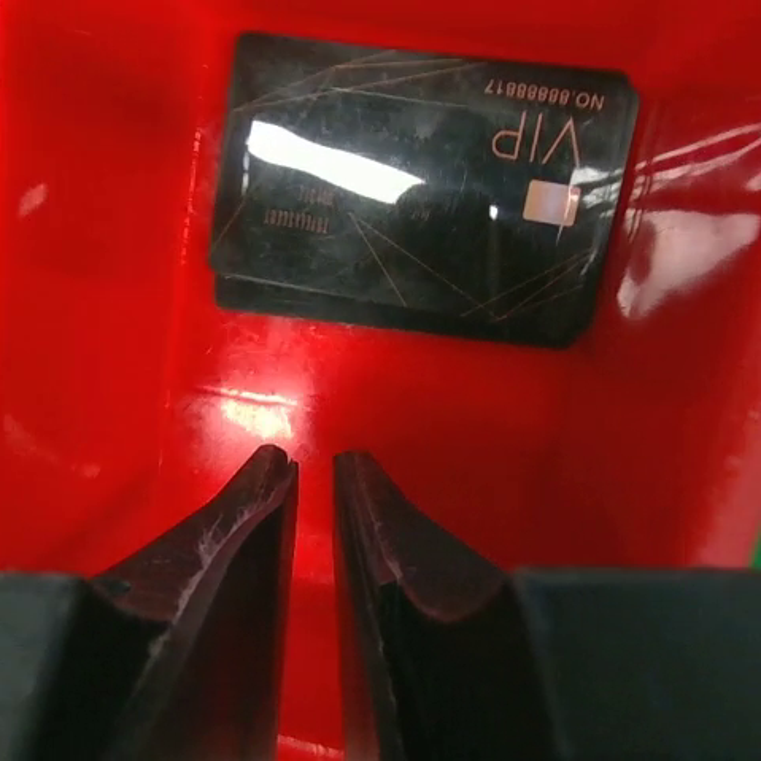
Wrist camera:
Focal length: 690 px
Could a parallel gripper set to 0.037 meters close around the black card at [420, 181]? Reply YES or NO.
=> NO.
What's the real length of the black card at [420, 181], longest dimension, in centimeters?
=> Approximately 8.8 centimeters.
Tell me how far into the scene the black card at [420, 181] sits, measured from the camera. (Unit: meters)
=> Somewhere near 0.153 meters.
